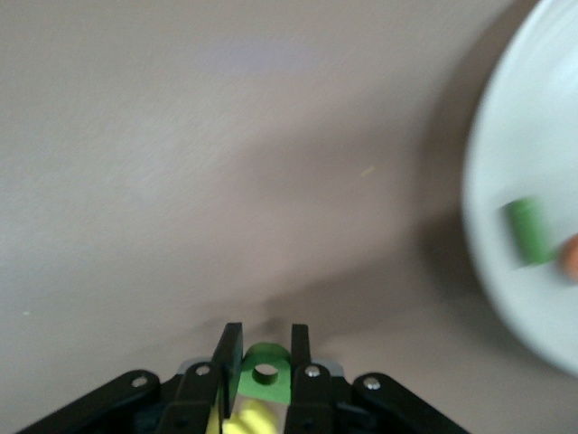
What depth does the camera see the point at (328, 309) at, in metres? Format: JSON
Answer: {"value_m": 0.178}
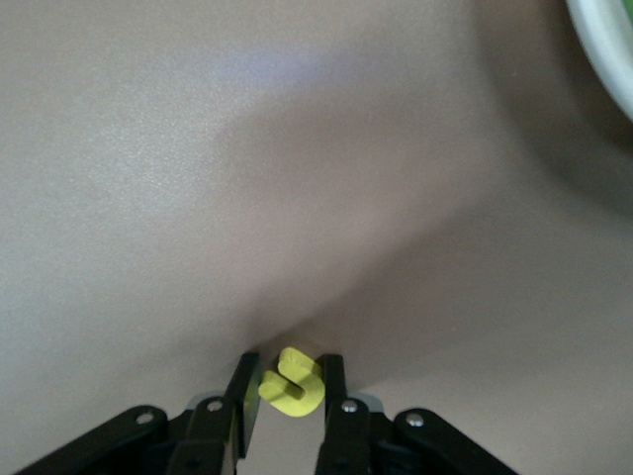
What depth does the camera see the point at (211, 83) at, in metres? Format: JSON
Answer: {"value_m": 0.129}
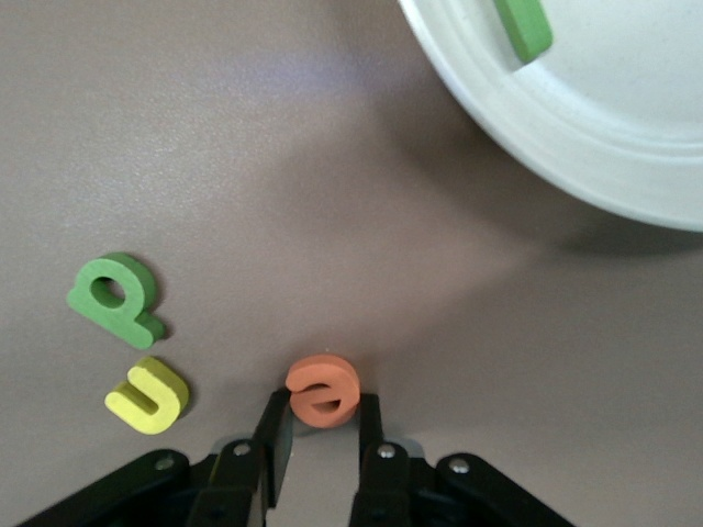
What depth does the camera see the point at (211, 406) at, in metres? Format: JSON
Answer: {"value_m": 0.158}
